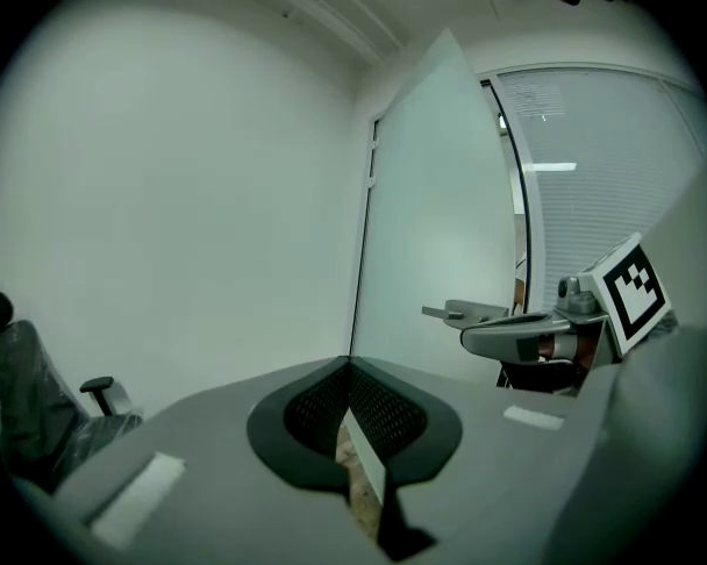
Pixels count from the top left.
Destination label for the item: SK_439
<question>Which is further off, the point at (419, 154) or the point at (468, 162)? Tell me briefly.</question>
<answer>The point at (419, 154) is farther.</answer>
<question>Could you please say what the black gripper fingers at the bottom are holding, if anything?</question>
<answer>Nothing that can be seen</answer>
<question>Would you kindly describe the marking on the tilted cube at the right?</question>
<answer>It has a thick black square border around a blocky black-and-white pattern.</answer>
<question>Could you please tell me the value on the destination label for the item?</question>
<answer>SK_439</answer>
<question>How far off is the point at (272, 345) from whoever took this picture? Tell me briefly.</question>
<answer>I'd say 855 mm.</answer>
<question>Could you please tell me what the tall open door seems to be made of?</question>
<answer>Frosted glass</answer>
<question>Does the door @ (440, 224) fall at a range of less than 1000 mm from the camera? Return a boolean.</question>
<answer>true</answer>
